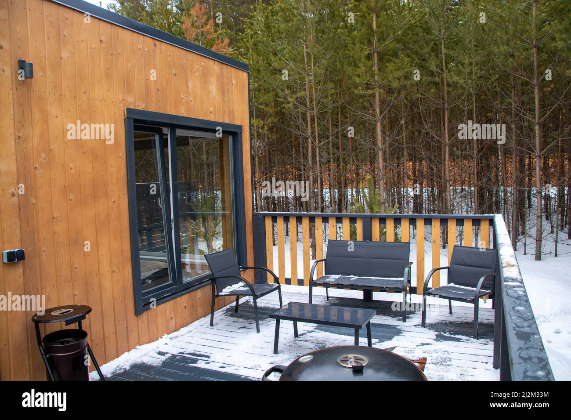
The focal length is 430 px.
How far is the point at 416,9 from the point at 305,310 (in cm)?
1082

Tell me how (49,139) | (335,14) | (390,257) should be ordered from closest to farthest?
(49,139), (390,257), (335,14)

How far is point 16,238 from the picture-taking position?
2.77 m

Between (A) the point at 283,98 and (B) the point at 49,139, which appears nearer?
(B) the point at 49,139

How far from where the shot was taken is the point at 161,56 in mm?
4148

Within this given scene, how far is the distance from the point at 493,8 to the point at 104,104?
11.0 meters

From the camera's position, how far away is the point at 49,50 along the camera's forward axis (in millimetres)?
3051

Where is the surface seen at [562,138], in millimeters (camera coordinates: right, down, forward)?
(7292, -1879, 11266)

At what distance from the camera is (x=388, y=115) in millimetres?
13906

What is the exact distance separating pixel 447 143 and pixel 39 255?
11.6m

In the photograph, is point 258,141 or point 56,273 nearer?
point 56,273

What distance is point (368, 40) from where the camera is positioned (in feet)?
38.1

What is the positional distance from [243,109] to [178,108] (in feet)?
4.44

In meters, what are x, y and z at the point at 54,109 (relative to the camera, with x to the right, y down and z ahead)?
(-1.66, -0.72, 3.08)

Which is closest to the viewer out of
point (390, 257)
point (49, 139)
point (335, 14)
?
point (49, 139)

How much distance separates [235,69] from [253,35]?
358 inches

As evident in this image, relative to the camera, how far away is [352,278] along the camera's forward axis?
4766 millimetres

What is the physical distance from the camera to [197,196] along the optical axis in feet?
15.8

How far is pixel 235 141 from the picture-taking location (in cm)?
547

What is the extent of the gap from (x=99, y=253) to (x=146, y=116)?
1318mm

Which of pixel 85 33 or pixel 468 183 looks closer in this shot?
pixel 85 33

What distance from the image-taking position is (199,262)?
15.8 ft

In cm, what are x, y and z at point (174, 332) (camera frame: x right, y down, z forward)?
(-110, 122, 423)
